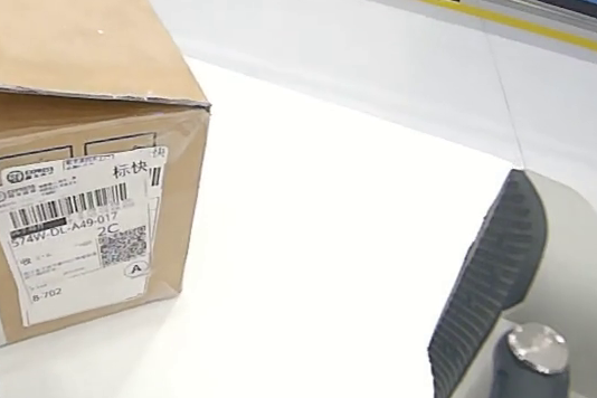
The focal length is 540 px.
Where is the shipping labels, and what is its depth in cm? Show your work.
Location: (82, 221)
Opposite edges: (2, 250), (157, 220)
Apparent size = sqrt((157 - 2)^2 + (250 - 220)^2) = 158 px
Real size ≈ 7.7 cm
Distance = focal length * real size / apparent size = 540 * 7.7 / 158 = 26.3 cm
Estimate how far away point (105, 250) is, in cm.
29.9
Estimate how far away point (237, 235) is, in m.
0.41
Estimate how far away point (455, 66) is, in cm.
181.5
